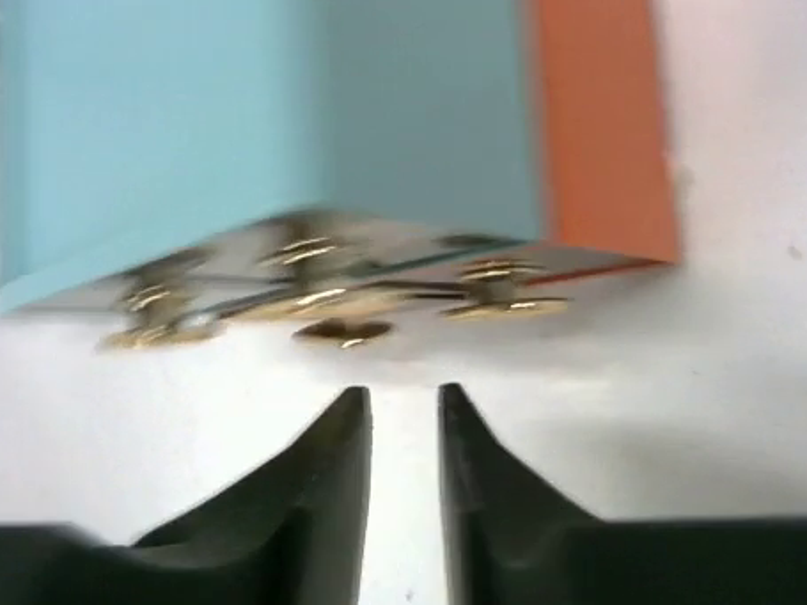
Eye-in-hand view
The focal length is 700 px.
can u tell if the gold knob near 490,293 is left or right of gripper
Right.
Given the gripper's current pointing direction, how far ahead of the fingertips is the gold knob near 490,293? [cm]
Approximately 5.1 centimeters.
